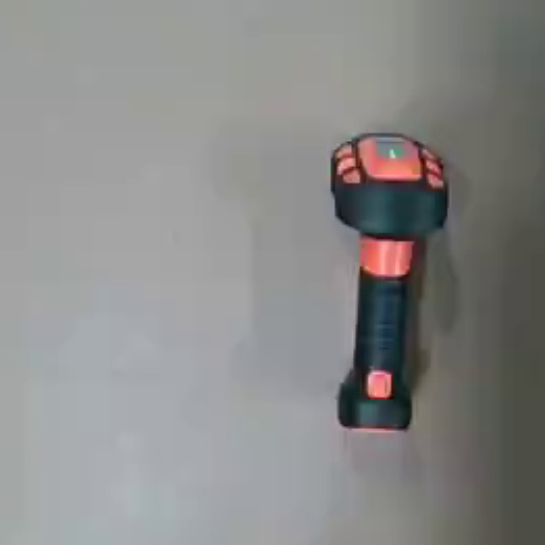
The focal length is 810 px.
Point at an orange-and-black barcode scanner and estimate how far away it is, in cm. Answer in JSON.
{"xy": [392, 194], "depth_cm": 47.2}
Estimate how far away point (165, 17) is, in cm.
54.9
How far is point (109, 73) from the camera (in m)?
0.557
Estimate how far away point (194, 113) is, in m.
0.560
